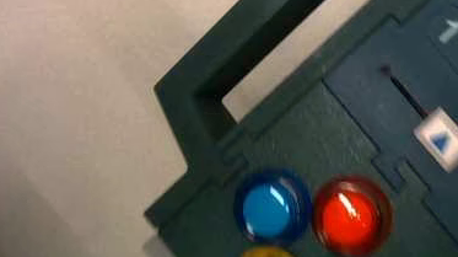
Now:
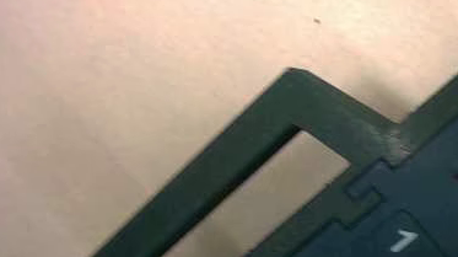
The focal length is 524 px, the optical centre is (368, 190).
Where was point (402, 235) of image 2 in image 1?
[449, 25]
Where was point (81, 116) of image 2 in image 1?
[150, 7]
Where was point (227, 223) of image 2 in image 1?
hidden
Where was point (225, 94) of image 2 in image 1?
out of view
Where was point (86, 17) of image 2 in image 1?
out of view
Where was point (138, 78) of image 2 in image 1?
out of view
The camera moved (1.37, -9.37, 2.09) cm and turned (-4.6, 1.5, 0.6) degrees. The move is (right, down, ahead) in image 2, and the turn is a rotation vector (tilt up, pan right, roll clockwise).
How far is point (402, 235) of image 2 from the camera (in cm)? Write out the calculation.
In image 1: (449, 25)
Lens distortion: small
Corrected for the turn = (449, 25) rotated by (4.6, -1.5, -0.6) degrees = (435, -23)
Shift in y = -23 - 235 = -258 px
Pixels from centre = -23 - 190 = -213 px
Depth = (focal length * move down - pixels from centre * move ahead) / shift = (524 * (-9.37) - (-213) * 2.09) / (-258) = (-4909.88 - (-445.17)) / (-258) = -4464.71 / (-258) = 17.3 cm
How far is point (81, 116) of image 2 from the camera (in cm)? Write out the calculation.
In image 1: (150, 7)
Lens distortion: small
Corrected for the turn = (150, 7) rotated by (4.6, -1.5, -0.6) degrees = (124, -42)
Shift in y = -42 - 116 = -158 px
Pixels from centre = -42 - 190 = -232 px
Depth = (focal length * move down - pixels from centre * move ahead) / shift = (524 * (-9.37) - (-232) * 2.09) / (-158) = (-4909.88 - (-484.88)) / (-158) = -4425 / (-158) = 28.0 cm
